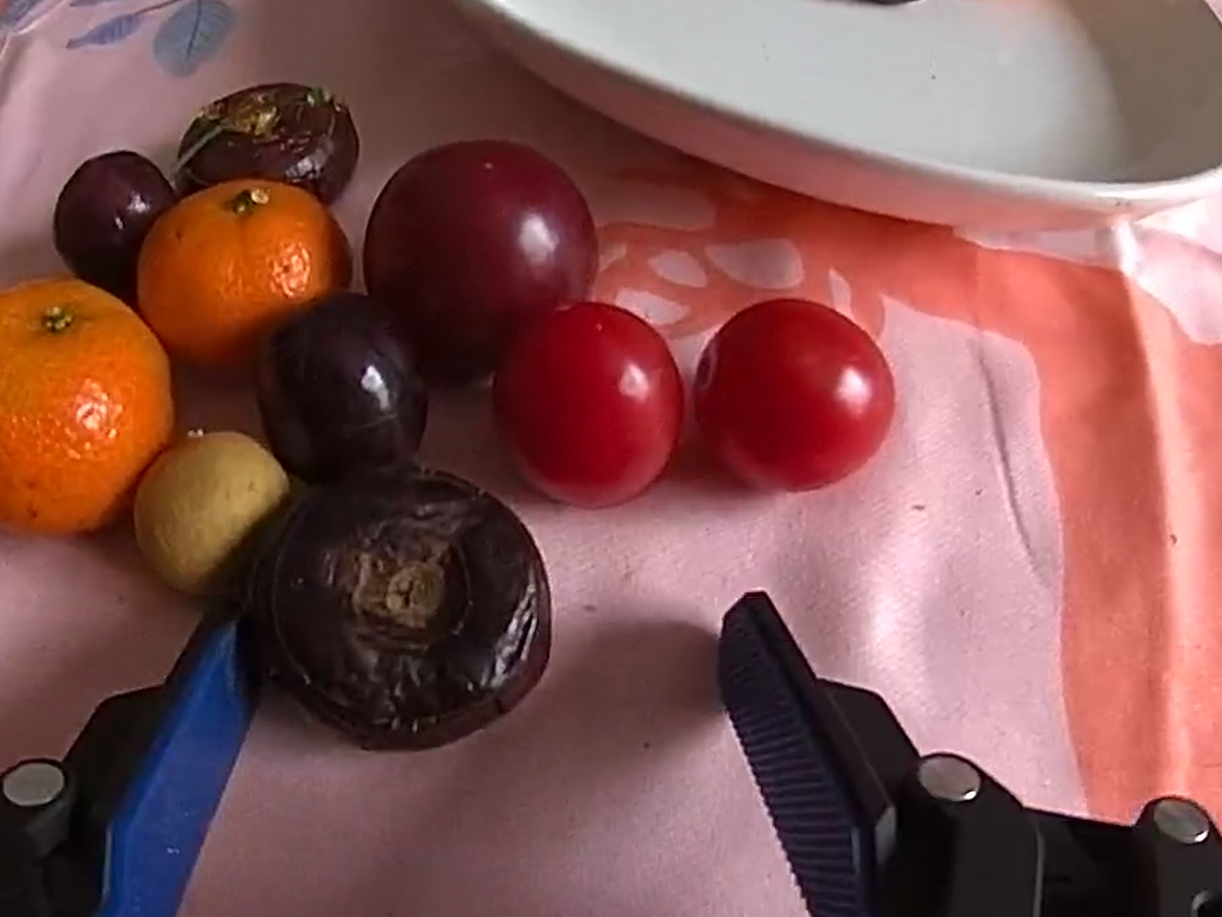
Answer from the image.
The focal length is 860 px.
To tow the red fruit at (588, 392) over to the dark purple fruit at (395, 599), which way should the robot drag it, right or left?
left
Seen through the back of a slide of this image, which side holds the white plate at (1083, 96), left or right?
left
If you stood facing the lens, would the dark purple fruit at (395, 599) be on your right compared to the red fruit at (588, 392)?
yes
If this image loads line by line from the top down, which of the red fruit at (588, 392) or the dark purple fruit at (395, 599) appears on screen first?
the red fruit
